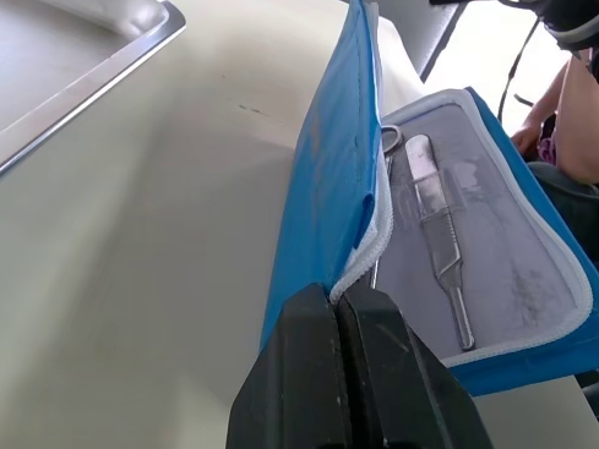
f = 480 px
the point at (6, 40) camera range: 25 cm
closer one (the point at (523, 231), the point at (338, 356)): The point at (338, 356)
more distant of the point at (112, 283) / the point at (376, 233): The point at (112, 283)
